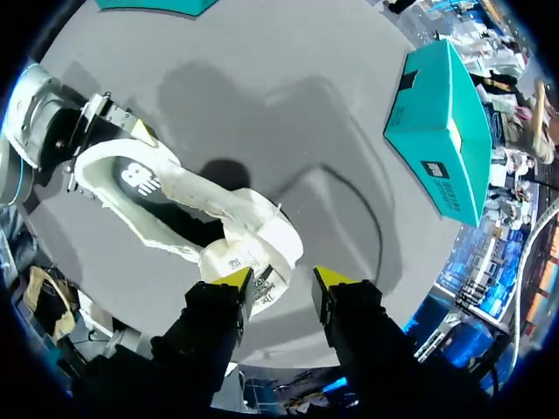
Q1. How far from the camera would you say the spot at [170, 143] is in cm? Digits only.
A1. 21.2

Q2. Range to the spot at [163, 261] in cm? Digits only.
A2. 23.8

Q3. Say which is more distant from the camera: the spot at [129, 164] or the spot at [408, 191].
A3. spot at [408, 191]

Q4. Could you estimate how far the spot at [399, 72] is from the camera in cm? Digits only.
A4. 28.3

Q5. Could you estimate how far the spot at [287, 305] is from the camera in cm? Digits only.
A5. 31.4

Q6. I'd like the distance from the camera to the spot at [213, 100]. I need it in cm. Digits only.
A6. 21.6

